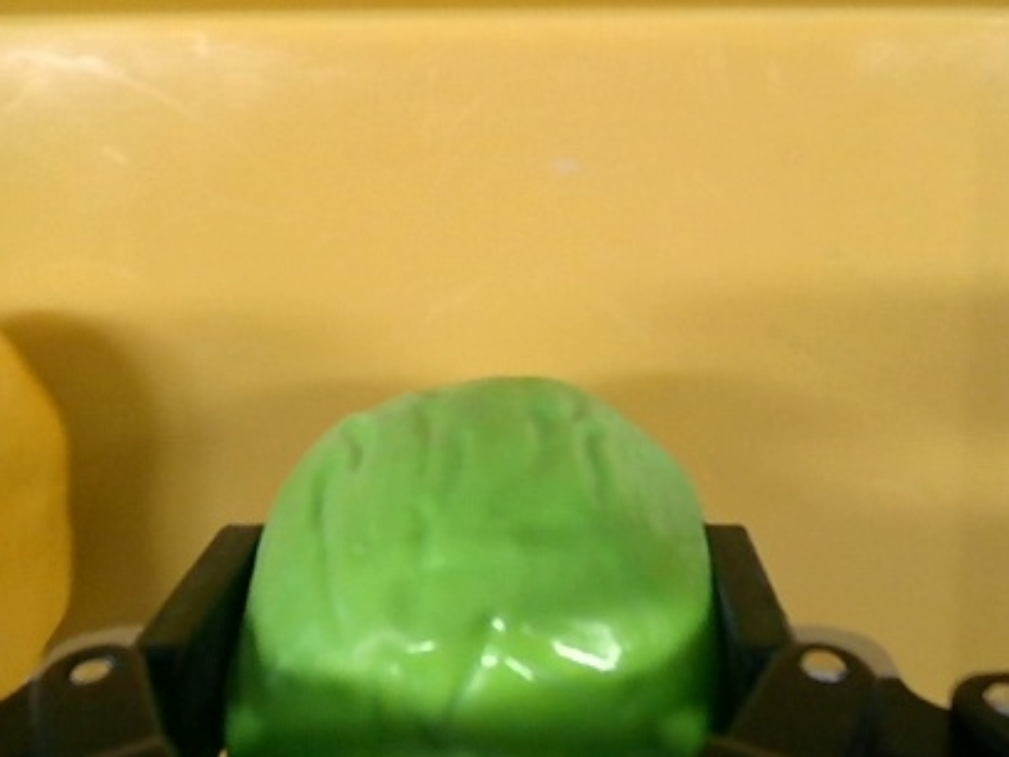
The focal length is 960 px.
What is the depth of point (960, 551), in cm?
21.2
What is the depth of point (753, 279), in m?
0.208
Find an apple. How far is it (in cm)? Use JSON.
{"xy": [472, 597], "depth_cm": 11.5}
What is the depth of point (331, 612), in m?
0.117
